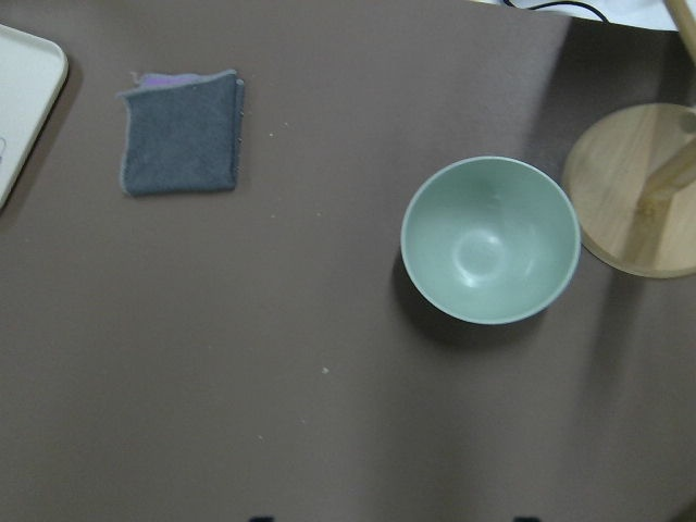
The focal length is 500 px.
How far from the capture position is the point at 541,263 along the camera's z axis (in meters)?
0.413

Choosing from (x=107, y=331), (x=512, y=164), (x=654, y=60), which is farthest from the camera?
(x=107, y=331)

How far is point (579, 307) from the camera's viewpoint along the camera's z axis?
424 mm

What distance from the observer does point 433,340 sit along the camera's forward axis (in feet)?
1.448

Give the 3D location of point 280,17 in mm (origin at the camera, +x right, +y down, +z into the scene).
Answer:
(-73, -255, 530)

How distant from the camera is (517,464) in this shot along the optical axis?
411 millimetres

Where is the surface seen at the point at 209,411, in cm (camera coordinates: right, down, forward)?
(-13.0, 14.2, 46.8)

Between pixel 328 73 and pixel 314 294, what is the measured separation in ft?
0.734

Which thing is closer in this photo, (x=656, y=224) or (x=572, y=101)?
(x=656, y=224)

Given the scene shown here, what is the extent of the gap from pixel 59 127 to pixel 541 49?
0.512 metres

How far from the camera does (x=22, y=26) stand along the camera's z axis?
23.44 inches

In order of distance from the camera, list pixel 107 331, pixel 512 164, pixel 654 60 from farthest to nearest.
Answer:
pixel 107 331
pixel 654 60
pixel 512 164

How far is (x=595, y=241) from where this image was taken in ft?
1.380

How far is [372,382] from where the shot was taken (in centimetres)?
44.5

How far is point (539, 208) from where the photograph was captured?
1.343ft

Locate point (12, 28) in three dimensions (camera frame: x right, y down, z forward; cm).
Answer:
(-39.9, -27.4, 59.2)

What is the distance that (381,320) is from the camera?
45.3 cm

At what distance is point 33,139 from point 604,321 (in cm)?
61.1

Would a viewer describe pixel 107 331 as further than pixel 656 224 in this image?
Yes

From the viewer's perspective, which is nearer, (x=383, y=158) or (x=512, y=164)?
(x=512, y=164)

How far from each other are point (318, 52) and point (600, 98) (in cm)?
27.4

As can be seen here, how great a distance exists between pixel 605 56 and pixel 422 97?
168mm

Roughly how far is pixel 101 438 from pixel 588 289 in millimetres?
468
